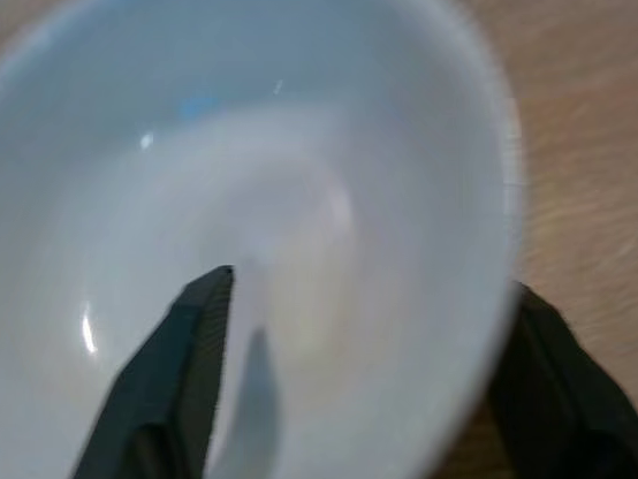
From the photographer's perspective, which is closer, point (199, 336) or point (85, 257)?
point (199, 336)

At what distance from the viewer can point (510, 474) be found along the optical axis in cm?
8.3

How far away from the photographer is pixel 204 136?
139mm

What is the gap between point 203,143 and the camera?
0.139m

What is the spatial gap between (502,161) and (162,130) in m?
0.103

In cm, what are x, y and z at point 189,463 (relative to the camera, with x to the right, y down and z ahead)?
(-2.0, 3.5, 7.3)

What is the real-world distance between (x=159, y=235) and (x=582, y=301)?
111 millimetres

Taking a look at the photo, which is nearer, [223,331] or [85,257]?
[223,331]

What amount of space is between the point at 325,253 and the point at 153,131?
0.066 m

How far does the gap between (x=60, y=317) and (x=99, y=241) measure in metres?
0.024

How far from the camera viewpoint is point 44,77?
0.412 ft

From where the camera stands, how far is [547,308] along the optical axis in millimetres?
83

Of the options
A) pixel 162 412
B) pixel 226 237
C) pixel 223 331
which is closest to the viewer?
pixel 162 412

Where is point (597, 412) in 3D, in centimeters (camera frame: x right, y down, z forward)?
(4.0, 2.5, 6.9)

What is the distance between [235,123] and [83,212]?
5.4cm

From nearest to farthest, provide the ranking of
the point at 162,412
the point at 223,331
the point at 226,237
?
1. the point at 162,412
2. the point at 223,331
3. the point at 226,237

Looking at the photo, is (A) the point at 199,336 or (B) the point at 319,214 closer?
(A) the point at 199,336

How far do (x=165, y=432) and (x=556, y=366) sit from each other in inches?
2.35

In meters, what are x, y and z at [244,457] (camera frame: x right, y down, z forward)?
(-0.016, 0.047, 0.102)

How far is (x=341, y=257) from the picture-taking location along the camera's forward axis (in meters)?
0.123

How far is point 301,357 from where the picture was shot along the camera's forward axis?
0.112 meters

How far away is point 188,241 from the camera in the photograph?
0.439 ft

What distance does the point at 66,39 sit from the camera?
0.404 ft
